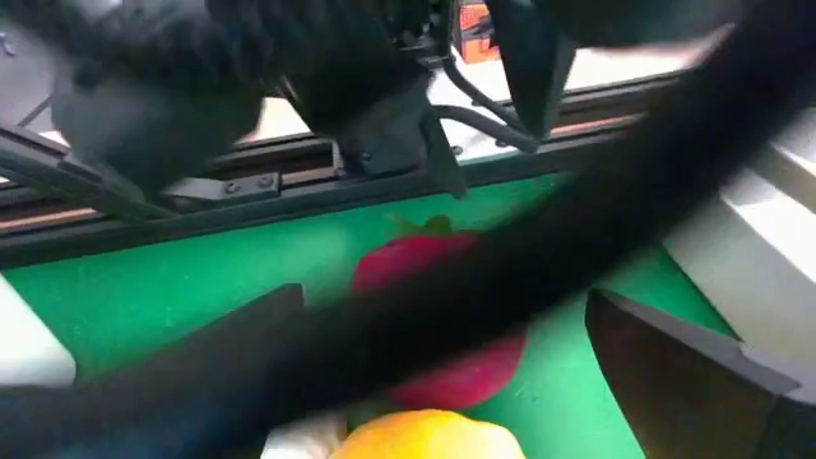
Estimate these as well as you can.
What move in the gripper's own frame would carry the fingertips to the red fruit? (in m)
=> right: 0.007 m, down: 0.041 m and forward: 0.016 m
